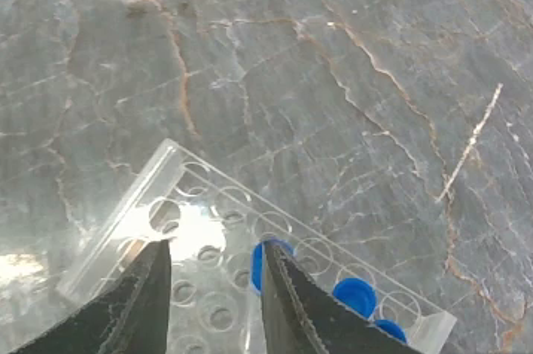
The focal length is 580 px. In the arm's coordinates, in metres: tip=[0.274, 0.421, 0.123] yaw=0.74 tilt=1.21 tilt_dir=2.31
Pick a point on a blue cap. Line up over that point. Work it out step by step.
Blue cap: at (353, 292)
Spot straight below the gripper: (220, 312)
Offset right in the image ≈ 0.039 m
Offset up in the image ≈ -0.005 m, ignoring height (the point only appears above the landing spot because of the viewpoint)
Image right, in the arm's axes = (cos(yaw), sin(yaw)) = (cos(0.74), sin(0.74)) = (0.738, 0.674)
Image up, in the arm's axes = (-sin(yaw), cos(yaw)) = (-0.674, 0.738)
Move = offset right · image right + offset up · image up = 0.039 · (0.738, 0.674) + (-0.005) · (-0.674, 0.738) = (0.032, 0.023) m
New position = tip + move = (0.274, 0.421) + (0.032, 0.023) = (0.306, 0.444) m
Distance to move = √(0.032² + 0.023²) = 0.039 m
Lined up already (within 0.02 m)? 0.039 ≥ 0.02, so no
